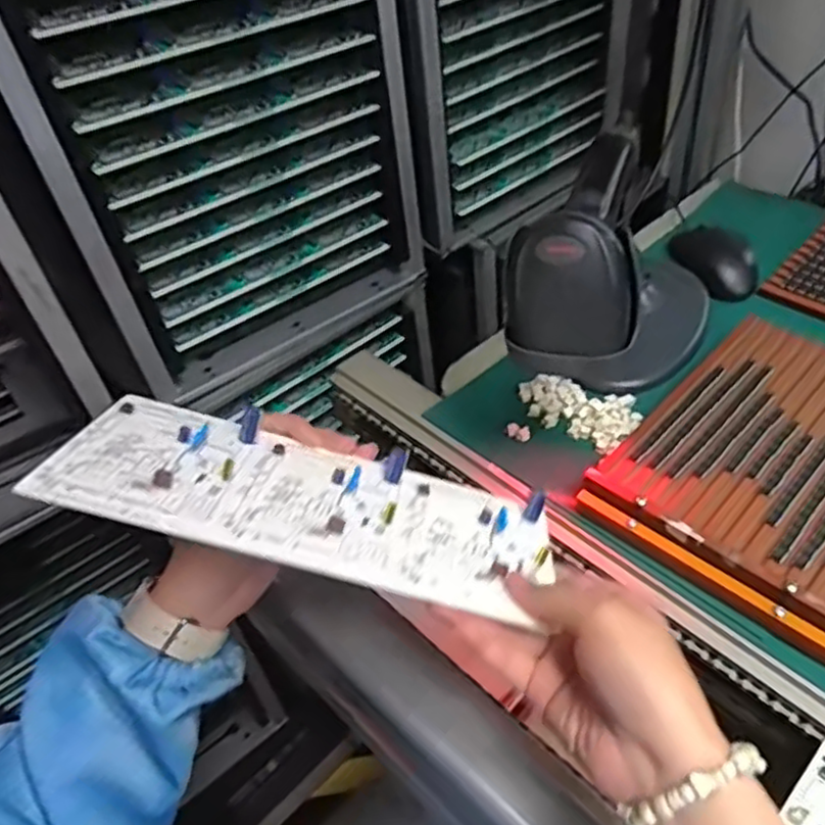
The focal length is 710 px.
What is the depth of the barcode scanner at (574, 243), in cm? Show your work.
Edges: (601, 132), (601, 360)
Real span ≈ 13.3 cm
Span in pixels = 360 - 132 = 228 px
Depth = focal length · real span / span in pixels = 710 · 13.3 / 228 = 41.4 cm
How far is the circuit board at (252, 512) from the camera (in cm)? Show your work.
Edges: (57, 448), (555, 579)
Real span ≈ 26.9 cm
Span in pixels = √((555 - 57)² + (579 - 448)²) = 515 px
Depth = focal length · real span / span in pixels = 710 · 26.9 / 515 = 37.1 cm
